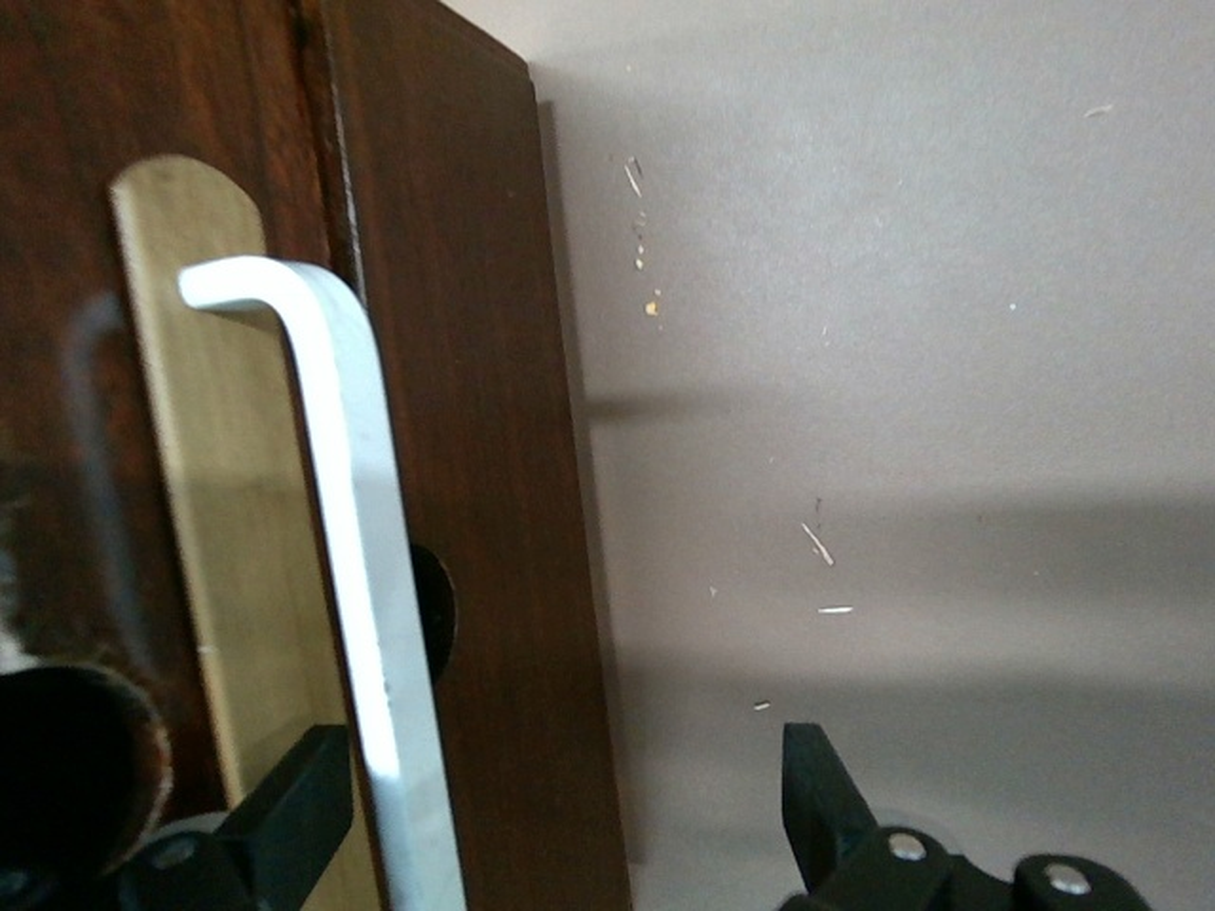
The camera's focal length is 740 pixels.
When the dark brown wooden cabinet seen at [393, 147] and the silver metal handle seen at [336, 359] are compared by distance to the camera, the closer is the silver metal handle.
